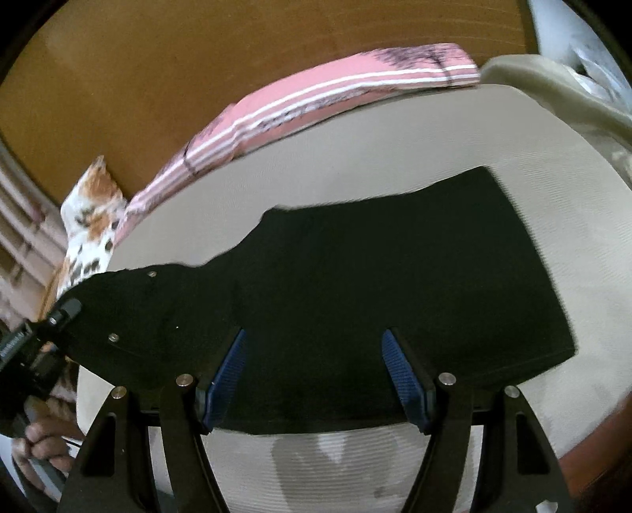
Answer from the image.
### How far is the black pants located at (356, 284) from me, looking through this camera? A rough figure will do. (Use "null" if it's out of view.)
approximately 8 inches

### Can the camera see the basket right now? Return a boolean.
false

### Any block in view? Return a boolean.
false

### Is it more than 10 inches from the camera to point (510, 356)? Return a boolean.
false

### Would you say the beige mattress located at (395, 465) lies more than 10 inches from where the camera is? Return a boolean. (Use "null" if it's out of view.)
false

